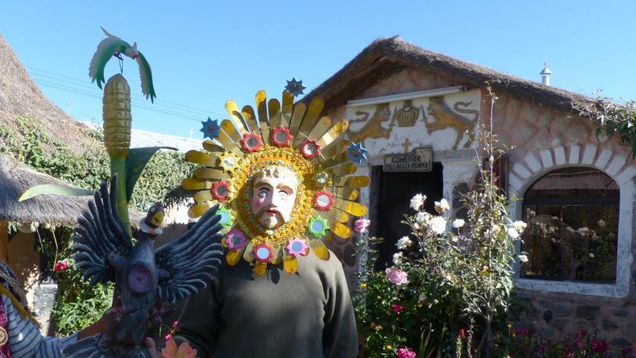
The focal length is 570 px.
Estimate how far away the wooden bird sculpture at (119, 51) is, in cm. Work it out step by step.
Edge pixels: (88, 71), (155, 93)
Real size ≈ 19.6 cm
Size in the image = √((155 − 88)² + (93 − 71)²) = 71 px
Depth = focal length × real size ÷ size in the image = 570 × 19.6 ÷ 71 = 157.4 cm
